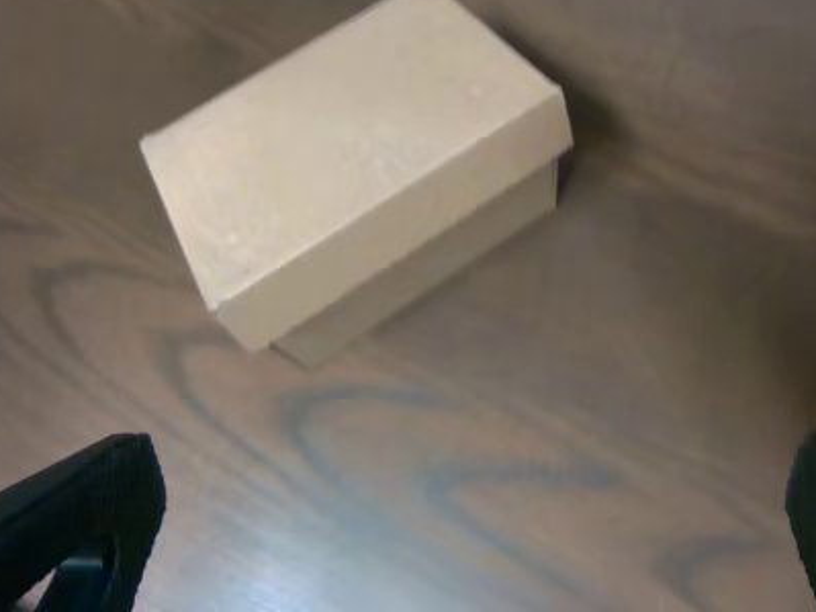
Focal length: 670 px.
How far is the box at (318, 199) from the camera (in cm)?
32.5
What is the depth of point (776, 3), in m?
0.492
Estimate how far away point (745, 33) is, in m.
0.484
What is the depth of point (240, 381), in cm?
41.9
